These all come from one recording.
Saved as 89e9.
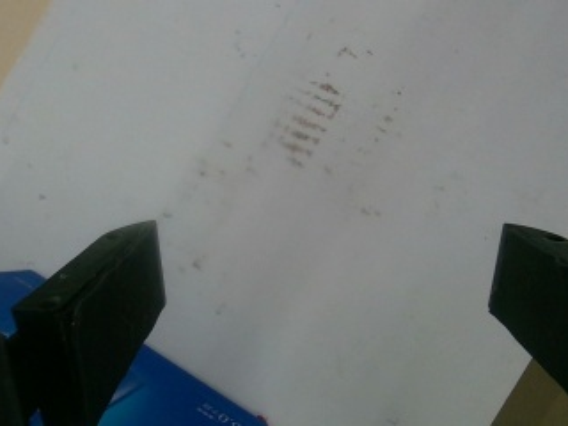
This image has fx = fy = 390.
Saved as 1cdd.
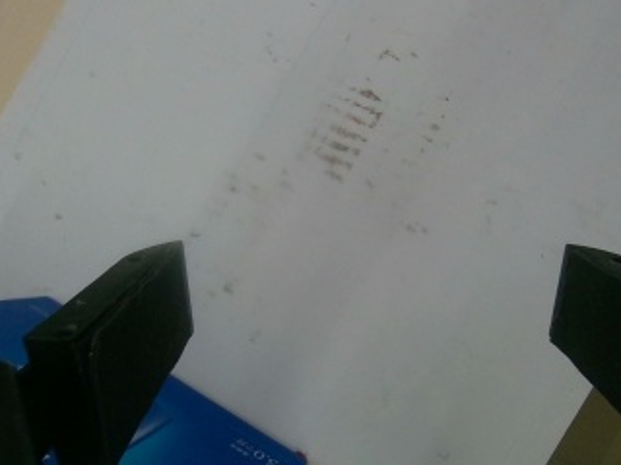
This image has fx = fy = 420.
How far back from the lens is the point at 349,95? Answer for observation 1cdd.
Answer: 31.9 cm
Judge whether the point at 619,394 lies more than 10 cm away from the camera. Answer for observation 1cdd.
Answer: no
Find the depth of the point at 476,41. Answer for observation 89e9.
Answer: 30.5 cm
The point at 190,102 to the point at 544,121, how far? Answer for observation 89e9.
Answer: 28.6 cm
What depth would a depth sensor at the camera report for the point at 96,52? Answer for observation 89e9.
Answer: 34.5 cm
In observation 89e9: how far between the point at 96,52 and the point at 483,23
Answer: 33.0 cm
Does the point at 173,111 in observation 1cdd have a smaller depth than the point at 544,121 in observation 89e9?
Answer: no
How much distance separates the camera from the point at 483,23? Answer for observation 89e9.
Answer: 30.5 cm
